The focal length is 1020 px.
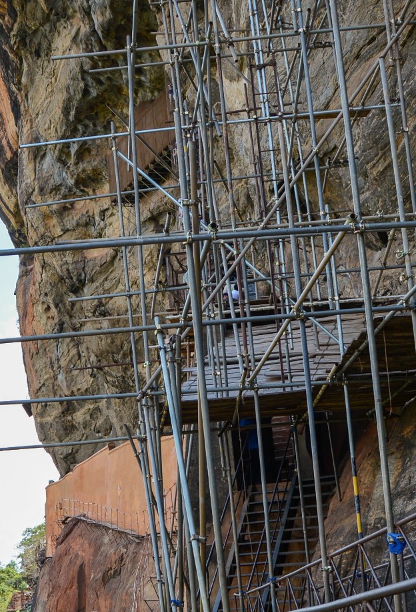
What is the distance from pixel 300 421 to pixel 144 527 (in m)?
6.35

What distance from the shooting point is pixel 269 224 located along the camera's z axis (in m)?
13.3

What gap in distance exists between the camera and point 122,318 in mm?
21761

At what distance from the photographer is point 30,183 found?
25.2m

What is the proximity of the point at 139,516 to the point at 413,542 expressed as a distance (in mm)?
9499

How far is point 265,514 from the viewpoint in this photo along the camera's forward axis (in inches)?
344

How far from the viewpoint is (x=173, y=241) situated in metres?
5.78

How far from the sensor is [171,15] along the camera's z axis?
13.5m

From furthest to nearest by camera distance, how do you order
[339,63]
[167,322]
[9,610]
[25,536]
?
[25,536]
[9,610]
[167,322]
[339,63]

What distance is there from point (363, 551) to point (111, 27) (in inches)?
623

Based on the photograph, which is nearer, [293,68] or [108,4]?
[293,68]

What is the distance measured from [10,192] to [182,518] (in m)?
23.2

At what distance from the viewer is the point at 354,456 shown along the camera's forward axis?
9.03 meters

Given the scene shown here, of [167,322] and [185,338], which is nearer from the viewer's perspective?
[167,322]

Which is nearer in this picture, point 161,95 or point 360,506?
point 360,506

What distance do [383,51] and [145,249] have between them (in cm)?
1232

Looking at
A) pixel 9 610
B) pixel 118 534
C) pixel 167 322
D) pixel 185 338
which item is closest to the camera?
pixel 167 322

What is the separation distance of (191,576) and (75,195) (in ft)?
59.4

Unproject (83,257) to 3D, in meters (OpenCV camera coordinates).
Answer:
(-3.08, -1.18, 24.84)

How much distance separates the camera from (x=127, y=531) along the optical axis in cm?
1830

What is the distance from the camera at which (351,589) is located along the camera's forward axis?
26.7 feet

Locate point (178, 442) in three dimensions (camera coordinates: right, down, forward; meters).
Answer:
(-0.20, 0.89, 6.64)

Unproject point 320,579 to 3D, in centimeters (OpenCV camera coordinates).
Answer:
(114, 279, 1049)
